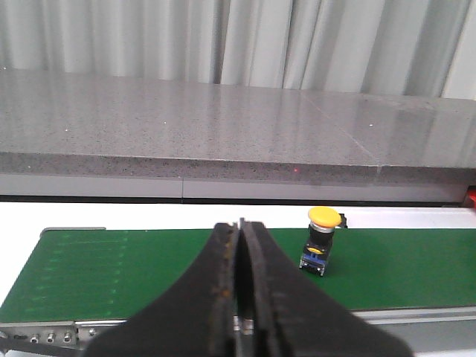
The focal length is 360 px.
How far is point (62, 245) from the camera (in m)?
0.45
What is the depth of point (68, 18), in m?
1.10
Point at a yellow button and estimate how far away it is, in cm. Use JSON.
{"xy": [323, 216], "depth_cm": 41.5}
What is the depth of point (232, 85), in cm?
122.8
